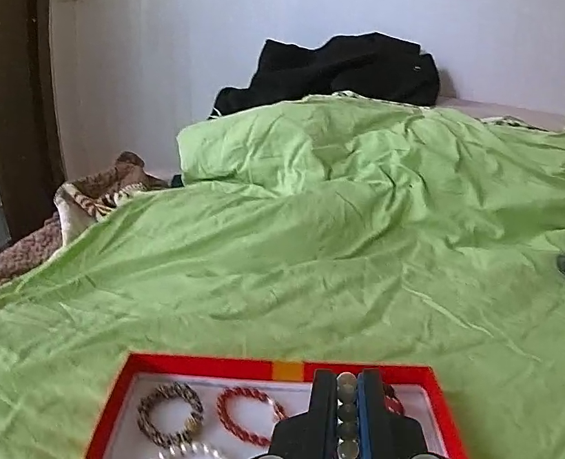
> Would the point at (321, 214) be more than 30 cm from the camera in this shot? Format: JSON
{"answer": true}
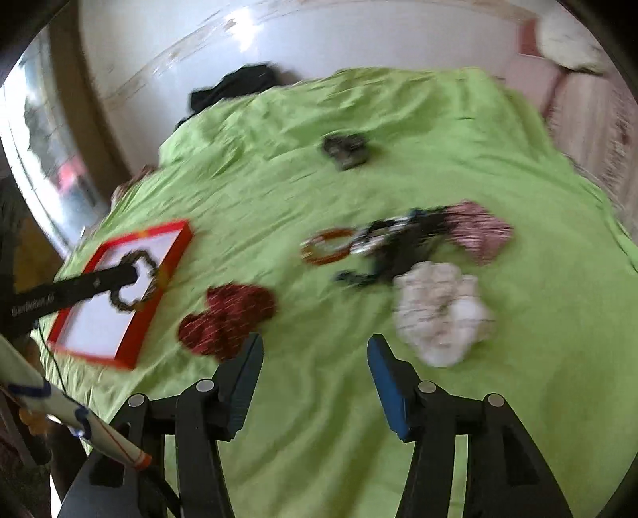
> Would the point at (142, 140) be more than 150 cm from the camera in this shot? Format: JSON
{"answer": false}
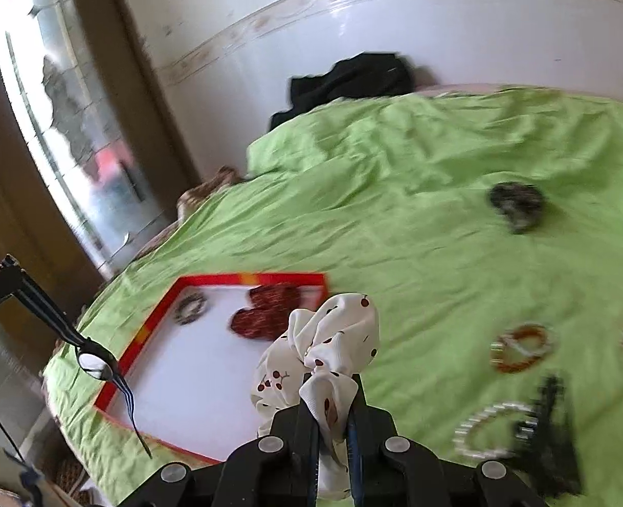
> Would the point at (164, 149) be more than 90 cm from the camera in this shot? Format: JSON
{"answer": true}
